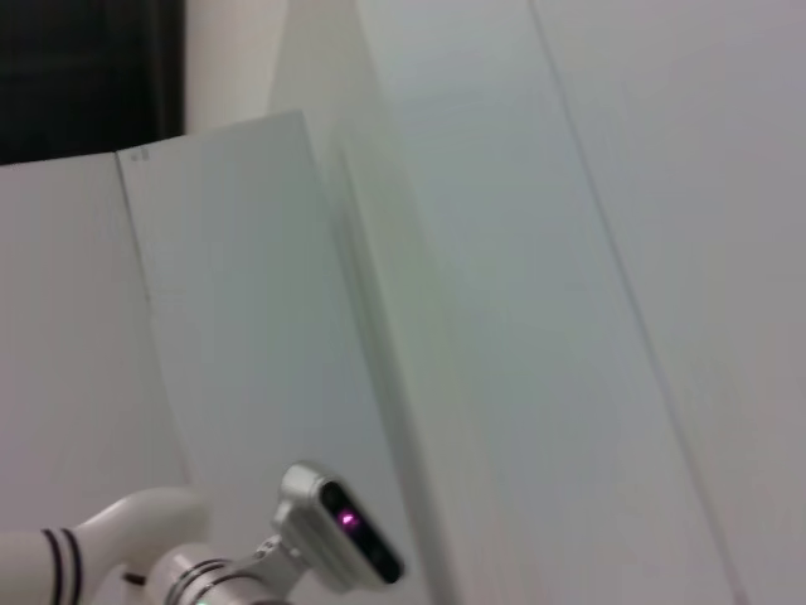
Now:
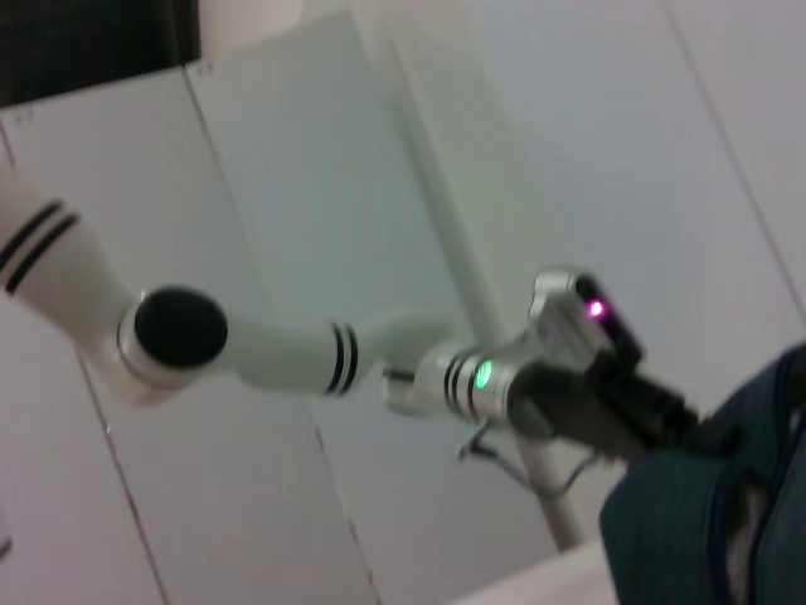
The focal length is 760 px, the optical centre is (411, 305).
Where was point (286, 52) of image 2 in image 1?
[229, 147]
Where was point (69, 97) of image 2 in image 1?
out of view
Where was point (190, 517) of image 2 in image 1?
out of view
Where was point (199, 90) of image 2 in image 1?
[129, 176]
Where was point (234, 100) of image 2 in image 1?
[165, 191]
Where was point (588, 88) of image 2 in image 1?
[511, 250]
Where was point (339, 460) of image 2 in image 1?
out of view
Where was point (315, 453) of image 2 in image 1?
out of view
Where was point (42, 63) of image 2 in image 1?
[27, 114]
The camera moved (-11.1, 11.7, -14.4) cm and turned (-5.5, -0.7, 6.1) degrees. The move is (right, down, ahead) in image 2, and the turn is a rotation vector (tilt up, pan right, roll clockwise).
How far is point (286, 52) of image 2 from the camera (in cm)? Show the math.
Same point in image 1: (229, 147)
Lens distortion: small
With the camera's turn undone = (229, 147) rotated by (5.5, 0.7, -6.1) degrees = (215, 90)
Disparity in x = 215 - 286 = -71 px
Pixels from centre = 215 - 411 = -196 px
Depth = (focal length × move right - pixels from centre × move ahead) / disparity = (760 × (-11.1) - (-196) × (-14.4)) / (-71) = (-8436 - 2822.4) / (-71) = -11258.4 / (-71) = 158.6 cm
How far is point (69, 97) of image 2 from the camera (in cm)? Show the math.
Same point in image 1: out of view, so can't triangulate
Depth ≈ 154.8 cm
